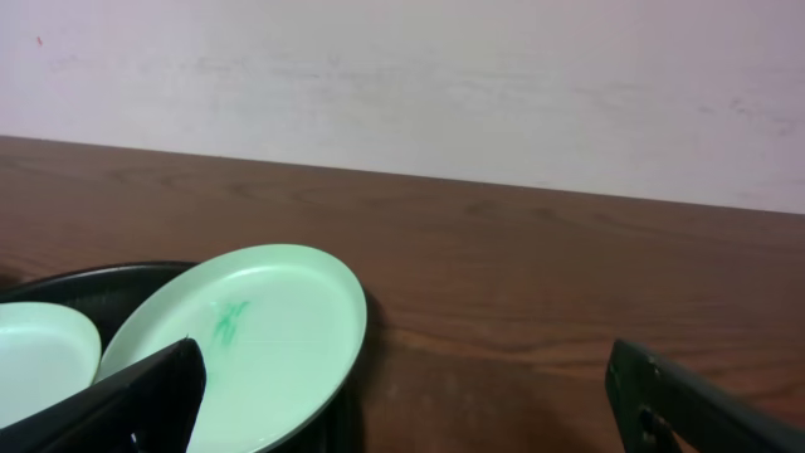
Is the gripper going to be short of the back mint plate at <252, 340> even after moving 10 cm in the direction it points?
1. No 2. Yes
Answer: 2
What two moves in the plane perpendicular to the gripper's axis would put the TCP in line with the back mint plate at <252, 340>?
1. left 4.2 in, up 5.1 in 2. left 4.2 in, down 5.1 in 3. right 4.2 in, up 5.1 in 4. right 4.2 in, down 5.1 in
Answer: 2
